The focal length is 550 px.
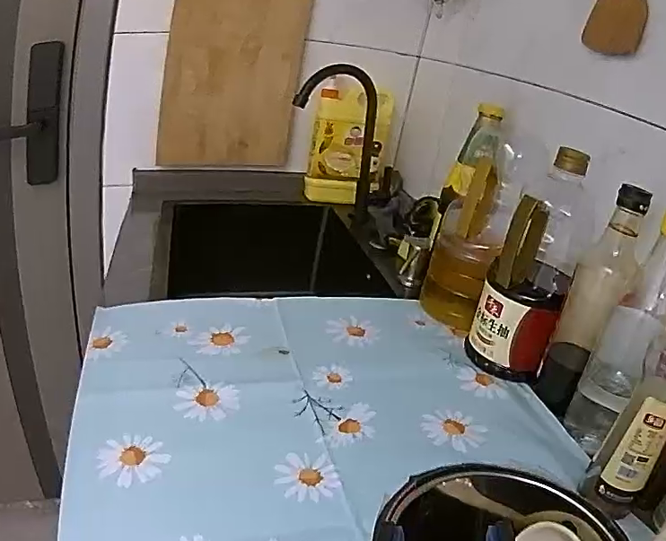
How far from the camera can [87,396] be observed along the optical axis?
18.94 inches

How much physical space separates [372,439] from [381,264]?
41.1cm

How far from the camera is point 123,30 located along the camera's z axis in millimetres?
936

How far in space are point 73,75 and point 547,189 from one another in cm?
89.3

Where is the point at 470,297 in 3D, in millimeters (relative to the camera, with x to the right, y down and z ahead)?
(167, 31, 663)

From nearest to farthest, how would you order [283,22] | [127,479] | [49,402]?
[127,479] → [283,22] → [49,402]

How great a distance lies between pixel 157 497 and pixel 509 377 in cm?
39.1

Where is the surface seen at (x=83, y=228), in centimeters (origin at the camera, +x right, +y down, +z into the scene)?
(-52.5, -11.2, 108.6)

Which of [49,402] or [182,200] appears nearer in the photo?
[182,200]

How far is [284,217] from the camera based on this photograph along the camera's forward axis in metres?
1.075

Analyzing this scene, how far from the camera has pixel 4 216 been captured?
1.027m

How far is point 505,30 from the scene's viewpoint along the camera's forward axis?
2.569ft

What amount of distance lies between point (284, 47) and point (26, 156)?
54.0 centimetres

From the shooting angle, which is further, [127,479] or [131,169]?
[131,169]

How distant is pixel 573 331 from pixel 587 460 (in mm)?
130

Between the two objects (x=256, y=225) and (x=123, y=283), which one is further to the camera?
(x=256, y=225)

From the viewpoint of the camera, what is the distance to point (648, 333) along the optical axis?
0.431 m

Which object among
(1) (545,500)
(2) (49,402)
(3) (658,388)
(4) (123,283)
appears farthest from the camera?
(2) (49,402)

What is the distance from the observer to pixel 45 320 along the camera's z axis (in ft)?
3.754

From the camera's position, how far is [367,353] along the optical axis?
604 millimetres

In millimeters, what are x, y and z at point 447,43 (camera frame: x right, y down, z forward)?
(189, -434, 969)

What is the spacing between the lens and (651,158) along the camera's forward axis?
1.642 feet

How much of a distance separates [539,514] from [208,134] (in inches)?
38.32
